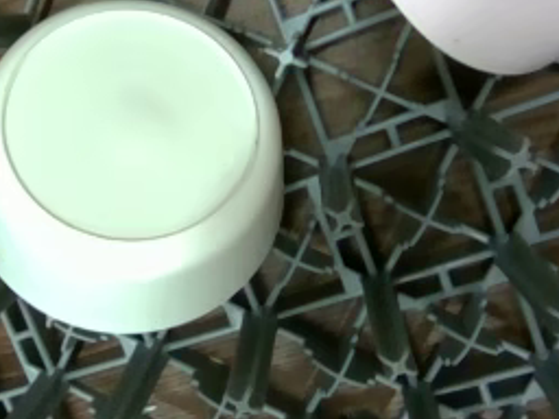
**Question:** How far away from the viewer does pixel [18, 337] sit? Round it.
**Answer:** Pixel [18, 337] sits about 33 cm away.

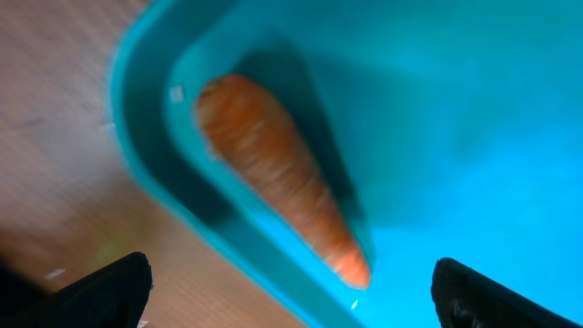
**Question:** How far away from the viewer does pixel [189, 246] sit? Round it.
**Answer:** Pixel [189, 246] sits about 16 cm away.

